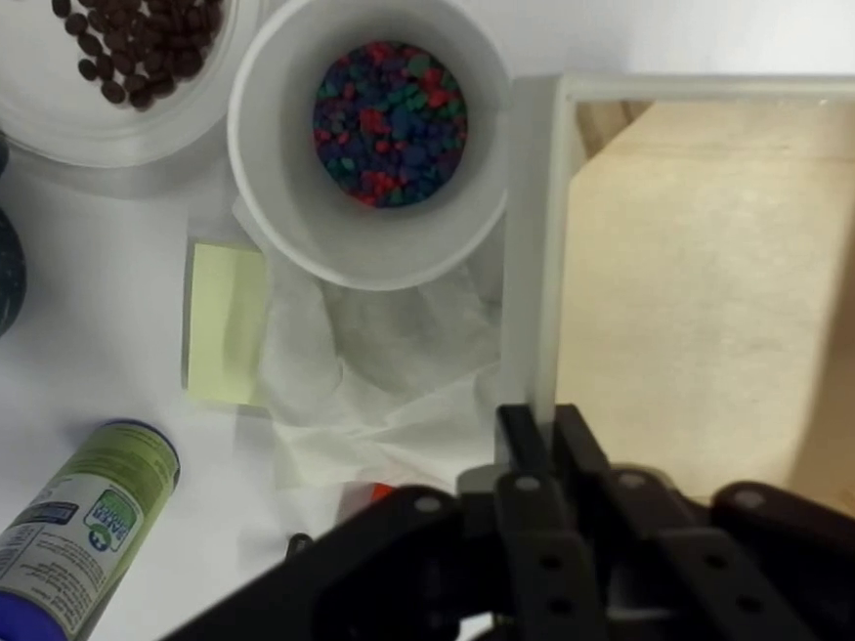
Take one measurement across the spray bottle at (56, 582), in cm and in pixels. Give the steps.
True size ≈ 4.8 cm
Edges: (1, 535), (99, 620)
Apparent size = √((99 - 1)² + (620 - 535)²) = 130 px
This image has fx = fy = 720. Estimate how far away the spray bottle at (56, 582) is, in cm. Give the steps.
Depth = focal length · true size / apparent size = 720 · 4.8 / 130 = 26.6 cm
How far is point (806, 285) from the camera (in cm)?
21.4
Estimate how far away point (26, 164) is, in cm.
31.2
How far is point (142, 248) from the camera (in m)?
0.326
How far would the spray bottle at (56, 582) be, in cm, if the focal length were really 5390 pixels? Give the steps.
Depth = focal length · true size / apparent size = 5390 · 4.8 / 130 = 199.0 cm
